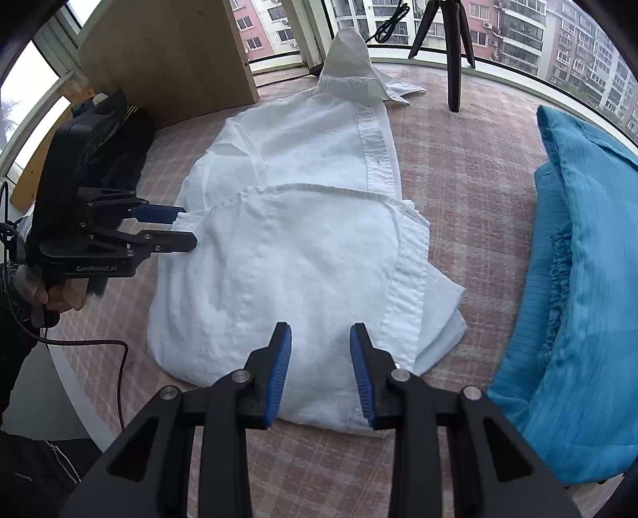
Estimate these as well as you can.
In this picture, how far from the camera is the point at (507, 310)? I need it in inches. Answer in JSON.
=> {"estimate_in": 5.5}
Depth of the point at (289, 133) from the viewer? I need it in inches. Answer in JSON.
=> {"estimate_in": 10.1}
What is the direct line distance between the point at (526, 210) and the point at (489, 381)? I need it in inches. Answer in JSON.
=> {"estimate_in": 6.0}
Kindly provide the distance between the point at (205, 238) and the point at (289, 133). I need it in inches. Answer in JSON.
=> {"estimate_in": 6.3}
